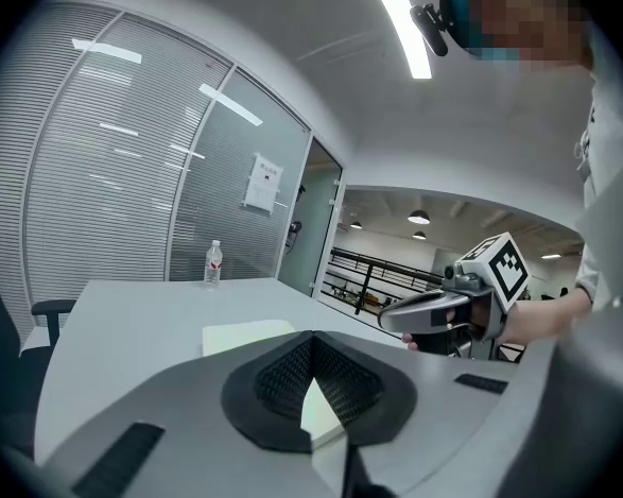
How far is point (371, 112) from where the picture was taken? about 226 cm
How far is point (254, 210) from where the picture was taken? about 137 cm
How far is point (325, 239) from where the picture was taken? about 247 cm
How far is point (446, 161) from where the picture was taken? about 164 cm
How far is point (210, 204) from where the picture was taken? about 107 cm
